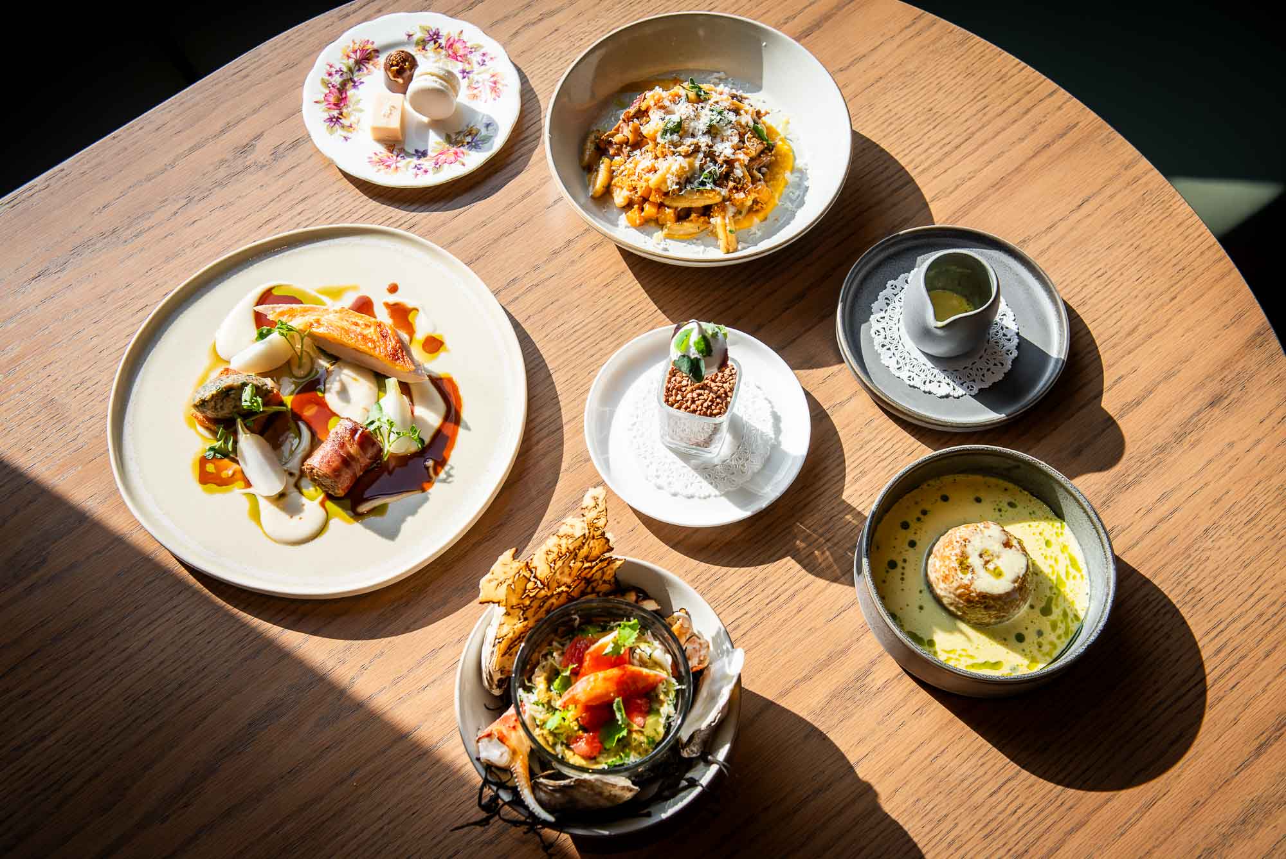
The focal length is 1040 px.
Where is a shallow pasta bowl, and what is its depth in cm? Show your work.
Position in the image: (707, 55)
Edges: (550, 101), (851, 140)
Size in pixels = √((851 - 550)² + (140 - 101)²) = 304 px
Actual size ≈ 22.0 cm
Distance = focal length · actual size / size in pixels = 1040 · 22.0 / 304 = 75.3 cm
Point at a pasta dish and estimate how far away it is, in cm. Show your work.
Position in the image: (689, 162)
Edges: (581, 152), (789, 170)
Size in pixels = √((789 - 581)² + (170 - 152)²) = 209 px
Actual size ≈ 14.6 cm
Distance = focal length · actual size / size in pixels = 1040 · 14.6 / 209 = 72.7 cm
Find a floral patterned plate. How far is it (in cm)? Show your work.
Position in the image: (424, 140)
Edges: (303, 107), (517, 94)
Size in pixels = √((517 - 303)² + (107 - 94)²) = 214 px
Actual size ≈ 15.9 cm
Distance = focal length · actual size / size in pixels = 1040 · 15.9 / 214 = 77.3 cm
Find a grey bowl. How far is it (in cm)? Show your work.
Position in the image: (1045, 494)
Edges: (901, 666), (1066, 479)
Size in pixels = √((1066 - 901)² + (666 - 479)²) = 249 px
Actual size ≈ 14.5 cm
Distance = focal length · actual size / size in pixels = 1040 · 14.5 / 249 = 60.6 cm
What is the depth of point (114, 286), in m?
0.74
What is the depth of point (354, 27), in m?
0.79
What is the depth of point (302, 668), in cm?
64.4
